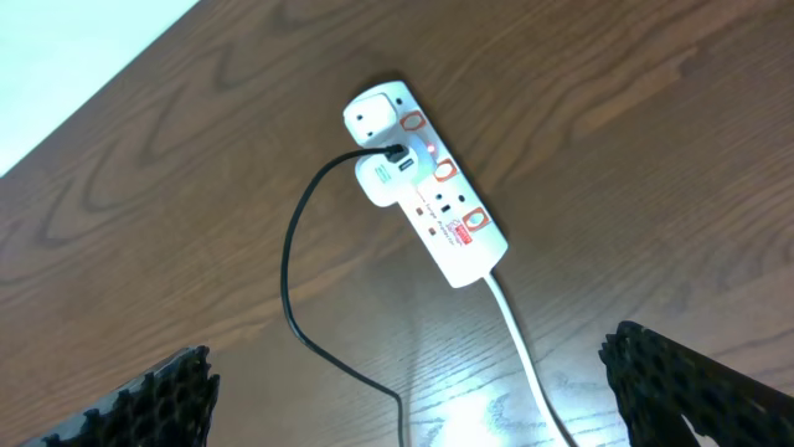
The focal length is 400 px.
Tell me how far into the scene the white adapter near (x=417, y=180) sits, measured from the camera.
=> 35.2 cm.
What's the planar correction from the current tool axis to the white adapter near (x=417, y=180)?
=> 1.9 cm to the right; 4.3 cm down.
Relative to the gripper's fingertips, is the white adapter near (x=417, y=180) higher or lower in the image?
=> Higher.
